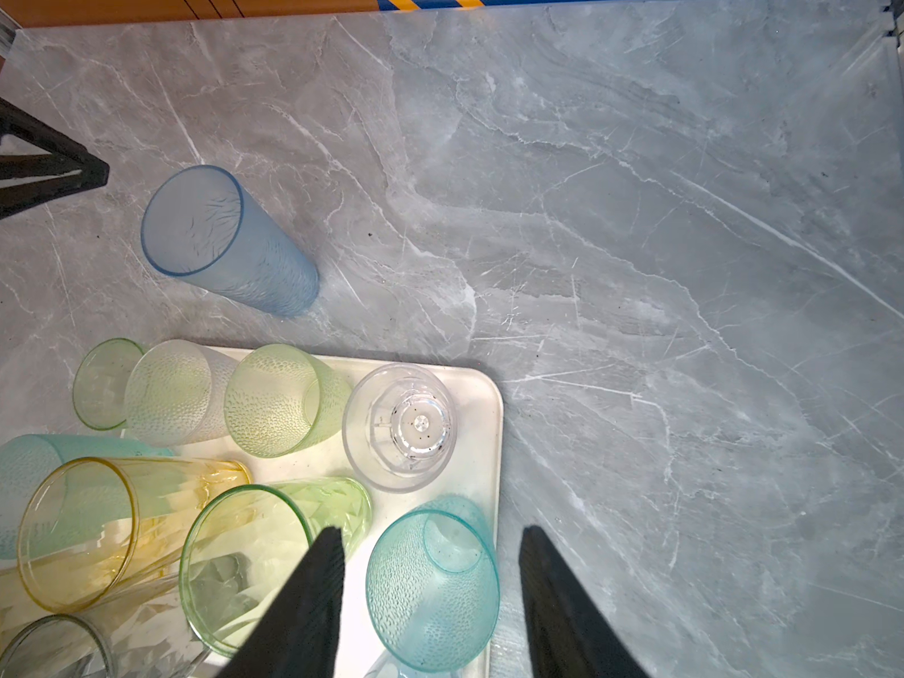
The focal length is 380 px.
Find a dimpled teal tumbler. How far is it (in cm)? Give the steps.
Pixel: (434, 584)
Edge pixels: (366, 594), (497, 577)
Size in pixels = sqrt((497 - 366)**2 + (594 - 577)**2) = 132 px
Physical size ~ 7.8 cm
Depth = focal length * physical size / size in pixels = 380 * 7.8 / 132 = 22.5 cm
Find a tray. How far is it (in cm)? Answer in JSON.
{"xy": [471, 475], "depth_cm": 33.9}
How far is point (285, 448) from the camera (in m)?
0.270
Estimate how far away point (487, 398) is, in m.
0.350
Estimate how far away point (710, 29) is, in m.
0.405
